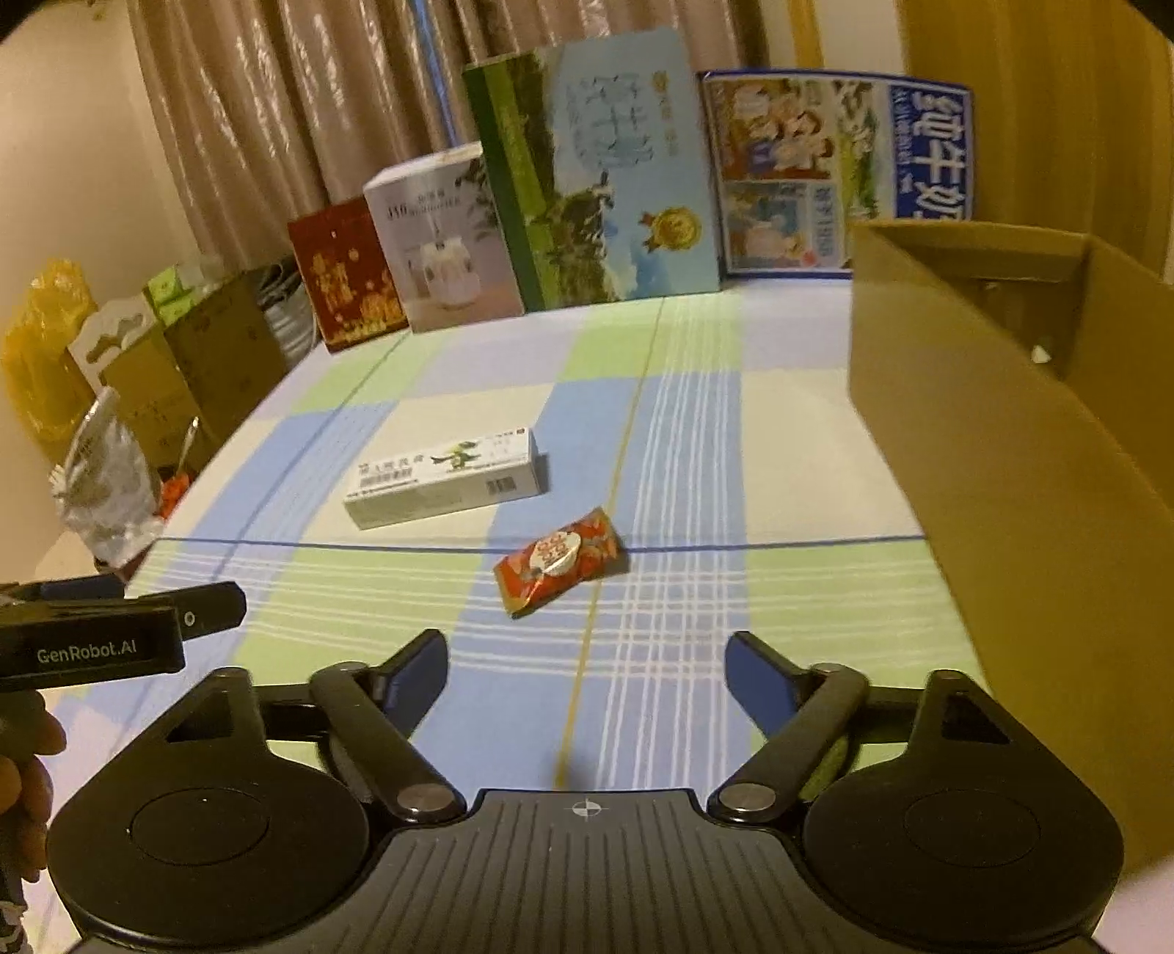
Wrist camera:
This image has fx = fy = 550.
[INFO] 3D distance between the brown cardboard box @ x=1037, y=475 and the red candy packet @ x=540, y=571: 227 millimetres
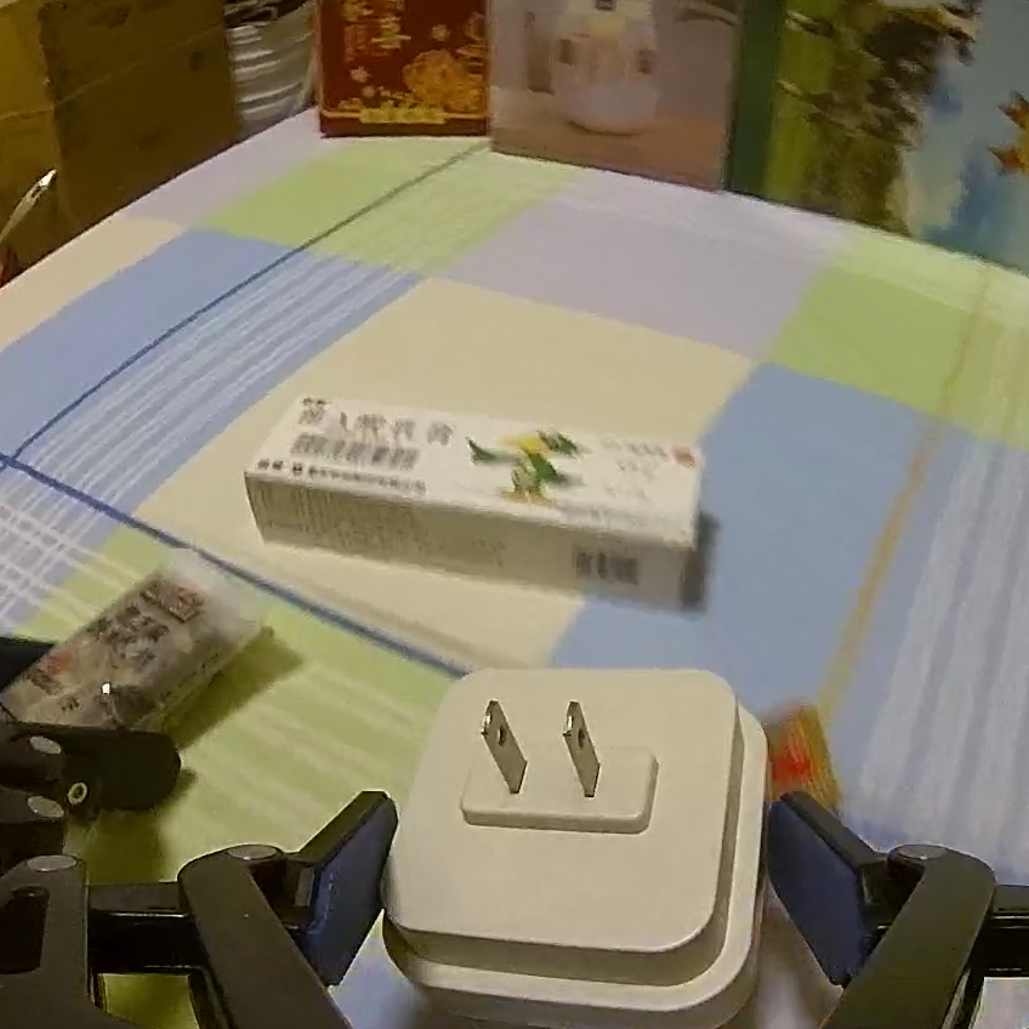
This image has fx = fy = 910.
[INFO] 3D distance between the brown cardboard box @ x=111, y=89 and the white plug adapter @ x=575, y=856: 1159 millimetres
